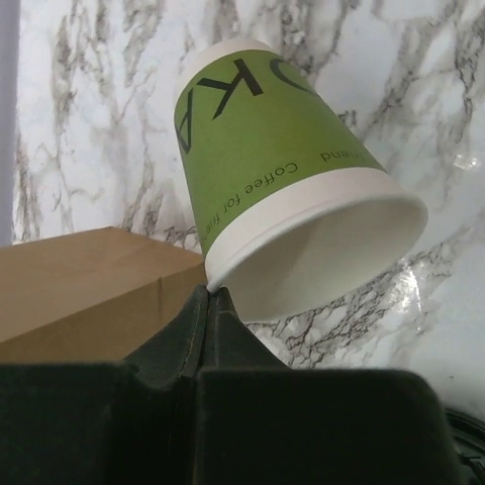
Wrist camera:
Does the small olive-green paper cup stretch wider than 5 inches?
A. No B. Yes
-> A. No
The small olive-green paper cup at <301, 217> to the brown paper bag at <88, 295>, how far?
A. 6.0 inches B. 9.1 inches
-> A. 6.0 inches
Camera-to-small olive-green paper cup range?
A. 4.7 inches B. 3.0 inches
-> A. 4.7 inches
